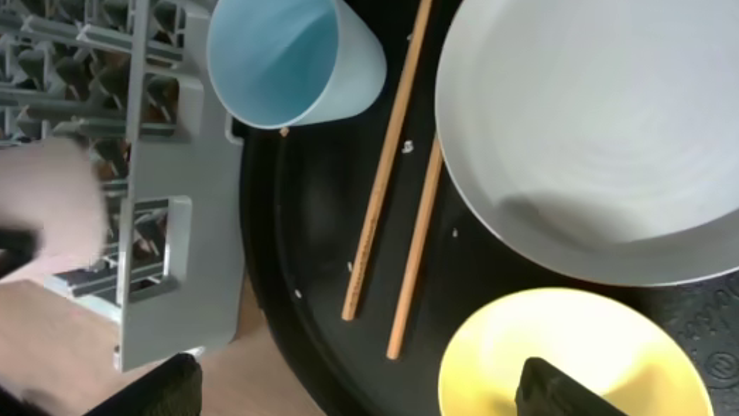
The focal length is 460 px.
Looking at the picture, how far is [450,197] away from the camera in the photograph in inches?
10.85

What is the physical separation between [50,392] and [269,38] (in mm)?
465

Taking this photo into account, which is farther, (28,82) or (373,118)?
(28,82)

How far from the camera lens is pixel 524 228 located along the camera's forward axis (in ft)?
0.832

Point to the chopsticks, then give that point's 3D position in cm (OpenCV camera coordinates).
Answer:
(385, 169), at (0.9, -2.4, 28.6)

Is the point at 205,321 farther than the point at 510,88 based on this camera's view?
Yes

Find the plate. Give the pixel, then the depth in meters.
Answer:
(629, 115), 0.234 meters

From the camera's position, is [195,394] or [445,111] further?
[445,111]

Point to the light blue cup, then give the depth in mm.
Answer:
[283, 43], 248 mm

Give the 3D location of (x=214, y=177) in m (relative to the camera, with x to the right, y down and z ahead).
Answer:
(-0.101, -0.020, 0.296)

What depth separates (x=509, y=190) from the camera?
0.259 metres

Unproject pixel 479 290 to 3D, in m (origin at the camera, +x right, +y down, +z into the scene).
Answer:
(0.066, 0.049, 0.275)

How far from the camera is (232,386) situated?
1.207 feet

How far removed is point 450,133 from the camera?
0.842 feet

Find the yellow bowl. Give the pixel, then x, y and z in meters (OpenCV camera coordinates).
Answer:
(581, 337), at (0.114, 0.070, 0.249)

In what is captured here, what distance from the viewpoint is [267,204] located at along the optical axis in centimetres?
32.4

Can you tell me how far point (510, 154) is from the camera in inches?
10.16

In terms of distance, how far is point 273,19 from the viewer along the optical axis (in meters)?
0.239

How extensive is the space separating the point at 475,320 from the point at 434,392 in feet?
0.286

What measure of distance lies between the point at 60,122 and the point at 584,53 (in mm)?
411

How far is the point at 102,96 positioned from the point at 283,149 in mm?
176
